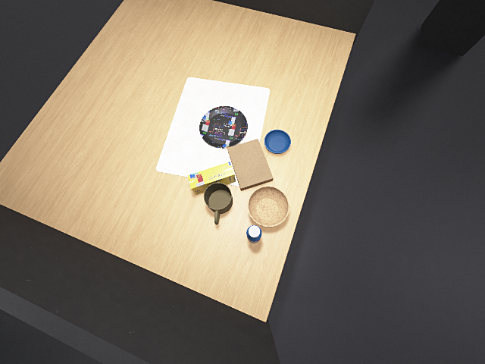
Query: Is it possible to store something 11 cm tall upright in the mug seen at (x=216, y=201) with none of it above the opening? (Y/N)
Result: N.
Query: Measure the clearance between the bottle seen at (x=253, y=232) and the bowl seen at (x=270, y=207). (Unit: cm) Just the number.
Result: 1
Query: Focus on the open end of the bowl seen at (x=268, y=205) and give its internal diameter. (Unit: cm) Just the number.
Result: 12
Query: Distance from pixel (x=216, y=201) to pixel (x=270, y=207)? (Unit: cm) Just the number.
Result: 18
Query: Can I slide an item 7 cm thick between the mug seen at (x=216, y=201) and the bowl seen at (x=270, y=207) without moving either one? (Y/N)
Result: N.
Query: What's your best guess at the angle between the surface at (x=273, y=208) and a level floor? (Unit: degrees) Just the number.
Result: 1
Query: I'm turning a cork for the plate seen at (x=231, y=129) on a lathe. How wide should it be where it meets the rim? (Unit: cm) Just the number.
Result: 17
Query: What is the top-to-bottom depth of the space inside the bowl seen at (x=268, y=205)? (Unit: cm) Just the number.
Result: 5
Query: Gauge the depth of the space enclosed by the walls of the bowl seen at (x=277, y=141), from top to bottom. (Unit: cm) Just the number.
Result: 2
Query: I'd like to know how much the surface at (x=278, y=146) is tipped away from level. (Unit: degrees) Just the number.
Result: 2
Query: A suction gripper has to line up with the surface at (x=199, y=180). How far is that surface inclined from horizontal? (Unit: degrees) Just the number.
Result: 0
